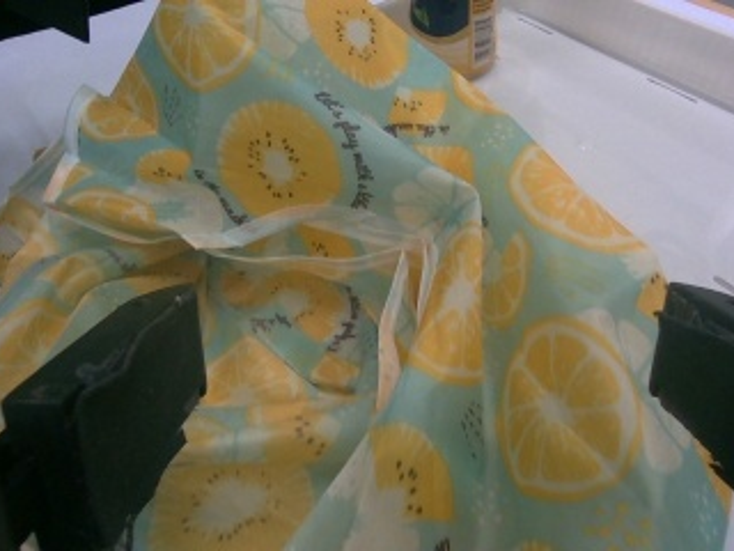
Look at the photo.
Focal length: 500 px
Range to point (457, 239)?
About 15.9 cm.
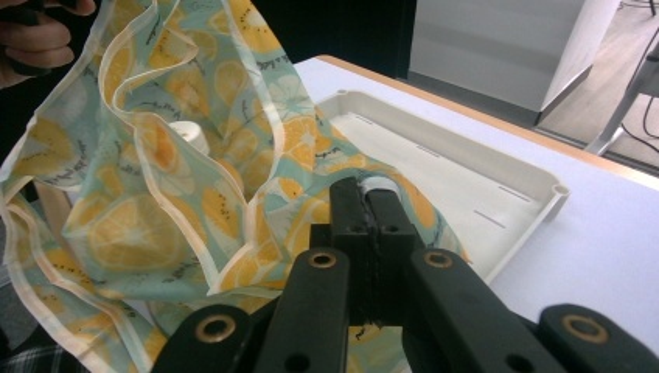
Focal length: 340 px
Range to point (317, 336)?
About 5.1 cm.
